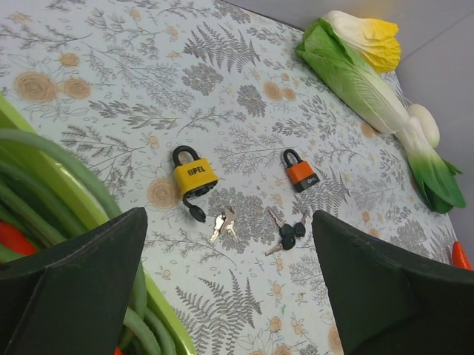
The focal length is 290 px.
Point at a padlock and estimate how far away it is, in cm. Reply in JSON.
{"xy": [300, 173], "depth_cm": 45.9}
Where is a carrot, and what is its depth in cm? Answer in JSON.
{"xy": [460, 258], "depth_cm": 63.2}
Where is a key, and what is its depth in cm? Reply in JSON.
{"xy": [300, 229], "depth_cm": 44.1}
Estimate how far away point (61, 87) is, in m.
0.33
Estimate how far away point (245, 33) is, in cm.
53.5
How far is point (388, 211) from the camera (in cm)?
58.8
